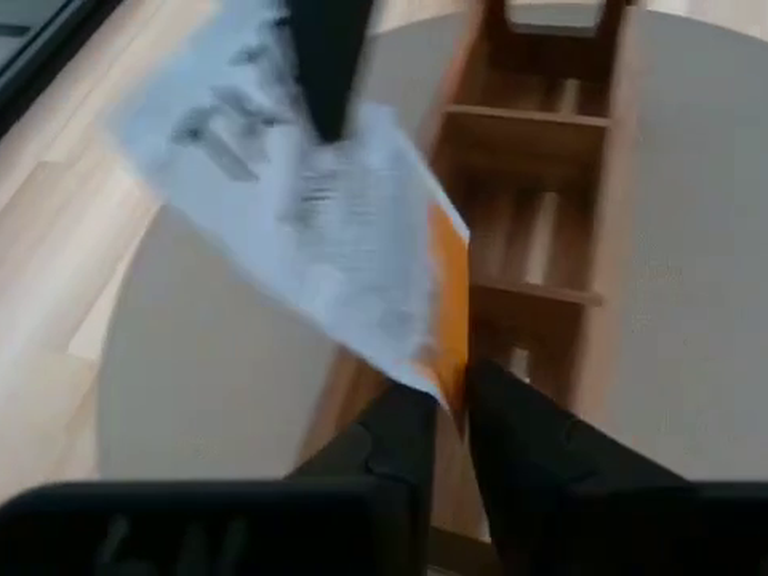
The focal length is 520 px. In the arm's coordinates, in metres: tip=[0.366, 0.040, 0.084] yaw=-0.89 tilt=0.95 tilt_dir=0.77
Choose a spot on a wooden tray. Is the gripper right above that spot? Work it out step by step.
Wooden tray: at (532, 122)
Spot straight below the gripper: (465, 479)
Error right in the image ≈ 0.035 m
Error up in the image ≈ 0.121 m
Image right, in the arm's axes = (cos(yaw), sin(yaw)) = (cos(-0.89), sin(-0.89)) = (0.629, -0.777)
Image up, in the arm's axes = (-sin(yaw), cos(yaw)) = (0.777, 0.629)
Move = error right * image right + error up * image up = 0.035 * (0.629, -0.777) + 0.121 * (0.777, 0.629) = (0.116, 0.049) m
Target = tip + move = (0.366, 0.040) + (0.116, 0.049) = (0.482, 0.089) m
Distance to move = sqrt(0.116^2 + 0.049^2) = 0.126 m
Lined up (within 0.02 m)? 0.126 >= 0.02, so no
